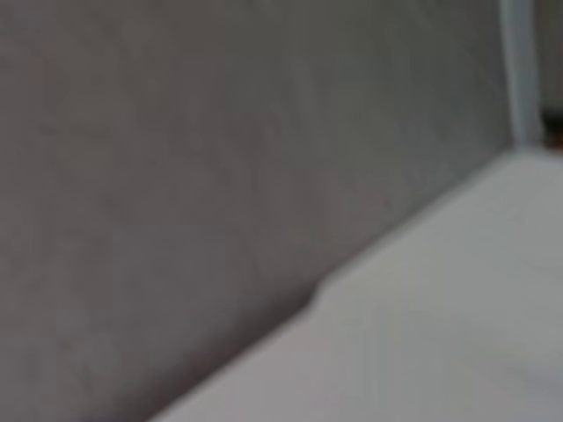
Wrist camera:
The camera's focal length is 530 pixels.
So how far away from us is the point at (14,283) in this picture? (Unit: cm) Answer in JSON.
=> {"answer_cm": 42.9}
What is the distance between the point at (559,224) and the point at (237,91), measured point to point? (Unit: cm) Answer in JSON.
=> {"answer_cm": 39.2}
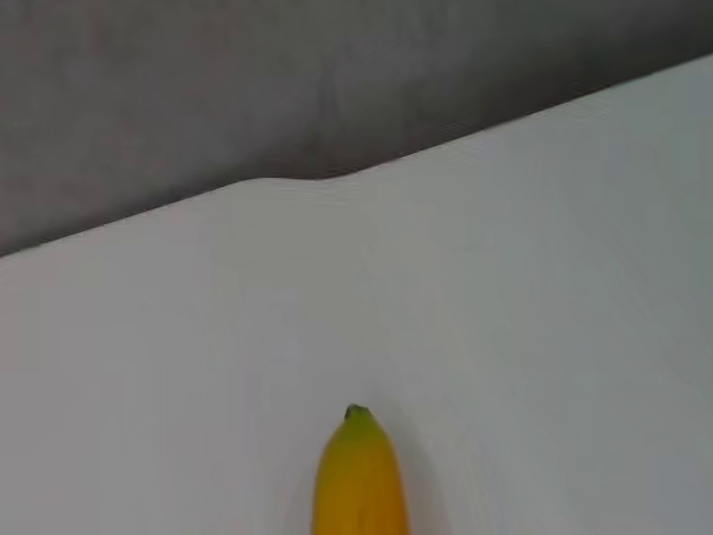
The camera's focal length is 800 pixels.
So how far away from us is the point at (393,17) in this picture? (Unit: cm) Answer in JSON.
=> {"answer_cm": 40.1}
What is the distance between the point at (255,485) and the point at (393,17), measured point to point? (Unit: cm) Answer in JSON.
=> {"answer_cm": 23.4}
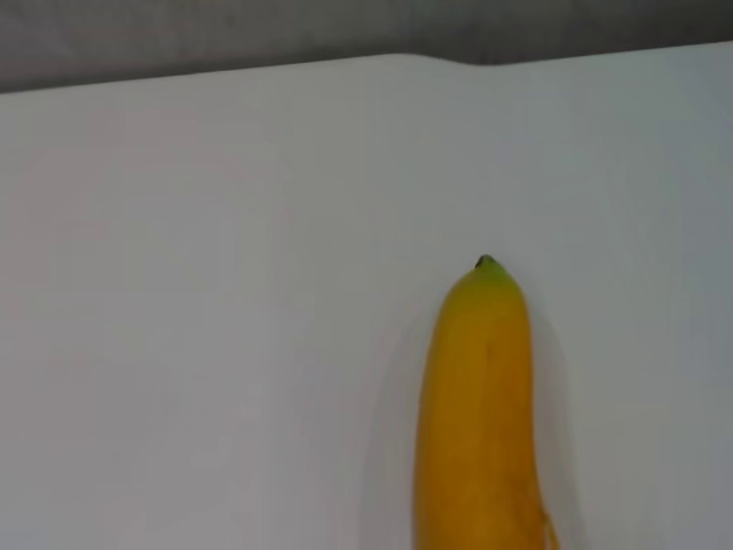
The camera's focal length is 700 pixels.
So how far away from us is the point at (566,244) in this picture? (Unit: cm) Answer in JSON.
=> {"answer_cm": 29.4}
What is the distance between the point at (726,424) and the point at (455,33), measured point to point? (Unit: cm) Answer in JSON.
=> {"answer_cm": 24.7}
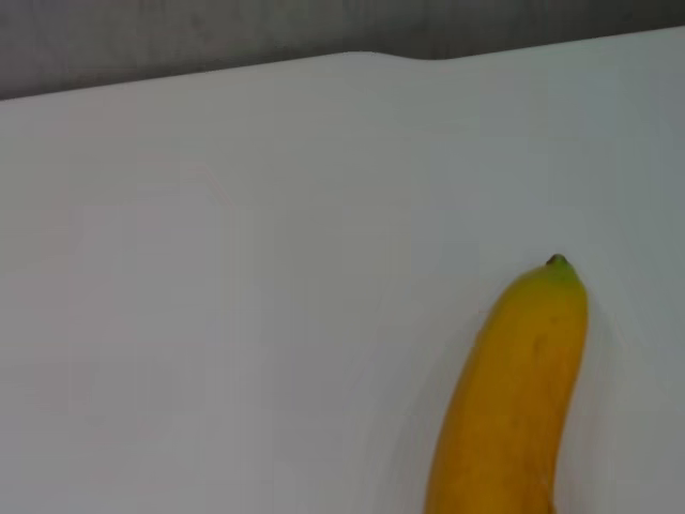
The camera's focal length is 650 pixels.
So how far away from us is the point at (487,314) in this picture? (Unit: cm) Answer in JSON.
=> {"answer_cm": 26.1}
What is the distance between the point at (174,70) and the point at (458,314), measured point to point? (Unit: cm) Answer in JSON.
=> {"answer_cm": 23.3}
